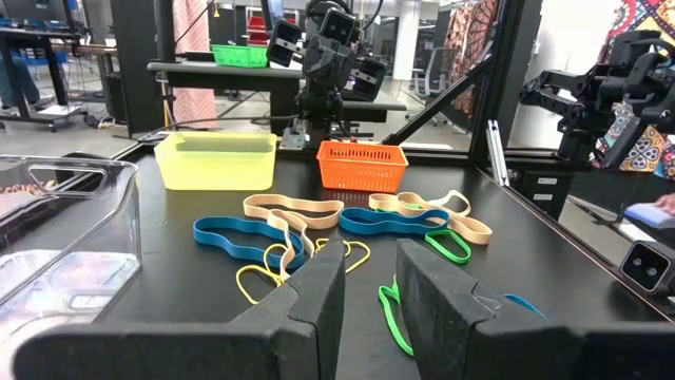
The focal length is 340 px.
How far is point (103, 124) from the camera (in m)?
3.87
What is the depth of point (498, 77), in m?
0.70
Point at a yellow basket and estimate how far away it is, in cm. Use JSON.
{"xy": [207, 159], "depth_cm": 53.3}
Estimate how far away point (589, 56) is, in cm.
281.8
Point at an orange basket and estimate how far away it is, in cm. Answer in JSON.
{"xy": [362, 167], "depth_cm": 56.9}
